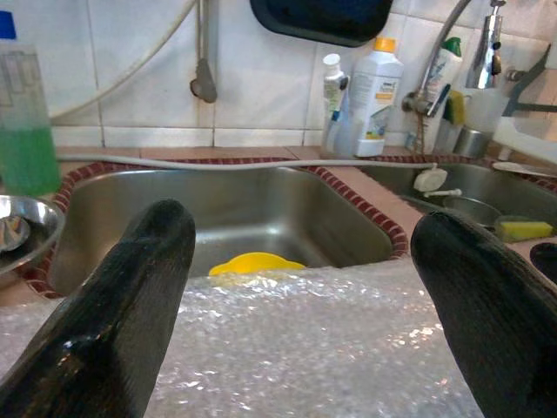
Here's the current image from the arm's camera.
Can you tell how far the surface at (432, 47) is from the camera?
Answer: around 29.8 in
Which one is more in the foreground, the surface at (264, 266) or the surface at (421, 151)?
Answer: the surface at (264, 266)
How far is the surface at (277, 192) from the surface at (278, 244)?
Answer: around 3.9 in
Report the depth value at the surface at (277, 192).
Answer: around 26.1 in
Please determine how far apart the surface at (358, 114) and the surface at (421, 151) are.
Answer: around 8.0 in
